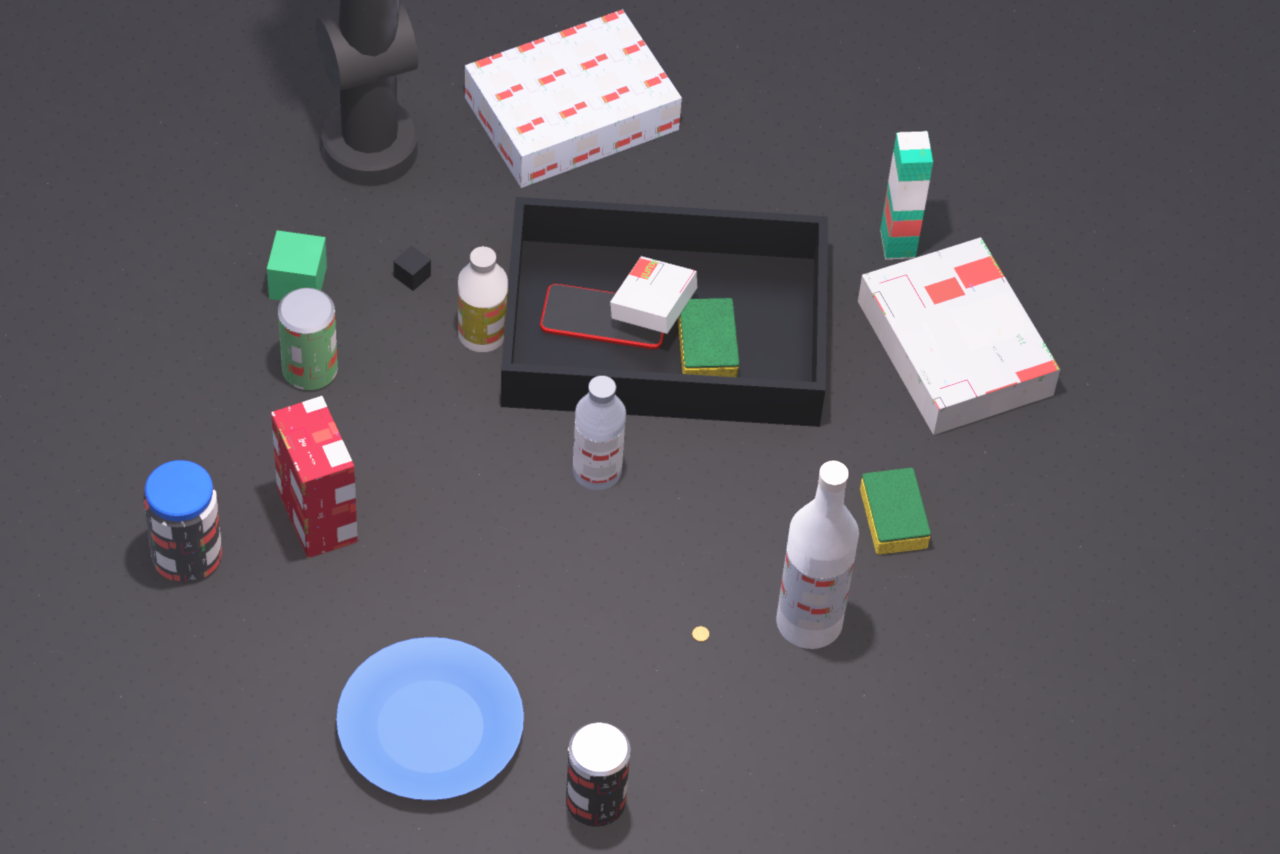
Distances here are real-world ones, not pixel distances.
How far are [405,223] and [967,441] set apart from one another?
74.4cm

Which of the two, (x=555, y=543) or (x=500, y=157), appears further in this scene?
(x=500, y=157)

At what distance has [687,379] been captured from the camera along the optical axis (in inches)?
154.11

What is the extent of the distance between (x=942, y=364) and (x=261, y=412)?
808 millimetres

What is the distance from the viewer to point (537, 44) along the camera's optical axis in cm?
421.5

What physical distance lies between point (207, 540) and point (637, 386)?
54.0 cm

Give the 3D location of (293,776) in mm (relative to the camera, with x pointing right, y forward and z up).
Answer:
(-381, 3676, -384)

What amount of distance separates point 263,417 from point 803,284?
2.231 ft

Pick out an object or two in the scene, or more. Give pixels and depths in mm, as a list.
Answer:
- block (296,263): 4005 mm
- can (597,774): 3559 mm

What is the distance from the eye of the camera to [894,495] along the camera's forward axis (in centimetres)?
388.6

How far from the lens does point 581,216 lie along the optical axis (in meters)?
4.067

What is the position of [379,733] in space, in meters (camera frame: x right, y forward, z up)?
(-0.289, 3.707, -0.340)

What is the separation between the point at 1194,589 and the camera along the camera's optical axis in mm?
3869

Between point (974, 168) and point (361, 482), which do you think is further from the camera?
point (974, 168)

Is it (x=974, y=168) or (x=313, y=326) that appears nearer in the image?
(x=313, y=326)

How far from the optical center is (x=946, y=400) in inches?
155.07

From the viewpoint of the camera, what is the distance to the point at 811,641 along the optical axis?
3787 millimetres

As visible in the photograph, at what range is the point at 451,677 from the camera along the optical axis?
12.300 ft
